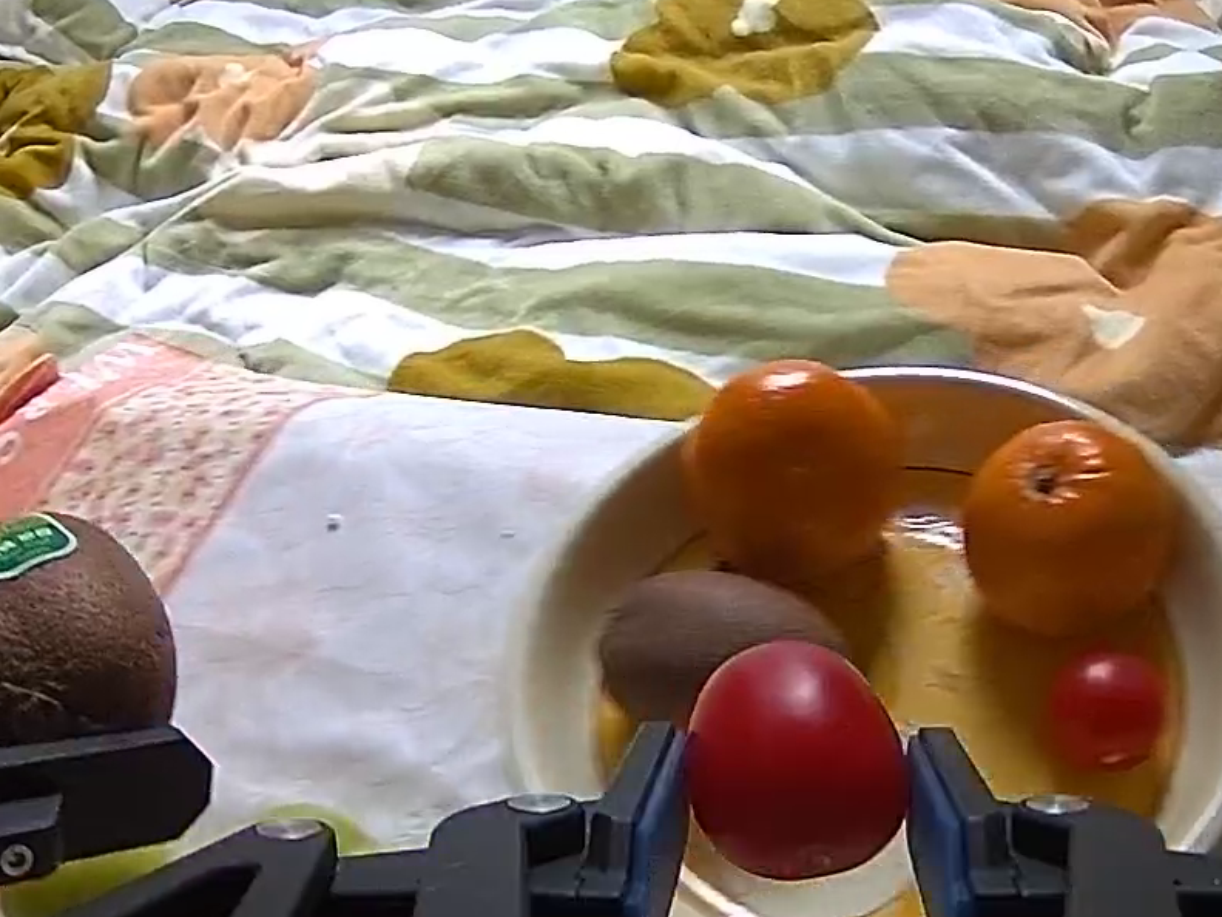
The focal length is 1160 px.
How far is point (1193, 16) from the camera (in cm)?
97.9
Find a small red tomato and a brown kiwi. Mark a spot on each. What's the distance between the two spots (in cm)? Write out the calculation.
Small red tomato: pixel (792, 755), depth ~ 13.4 cm
Brown kiwi: pixel (39, 650), depth ~ 14.1 cm
Difference in the image plane ~ 11.0 cm
Depth difference = 14.1 - 13.4 = 0.7 cm
Total distance = sqrt(difference in the image plane**2 + depth difference**2) = sqrt(11.0**2 + 0.7**2) = 11.0 cm
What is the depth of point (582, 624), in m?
0.325
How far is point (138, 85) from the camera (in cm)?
105.6
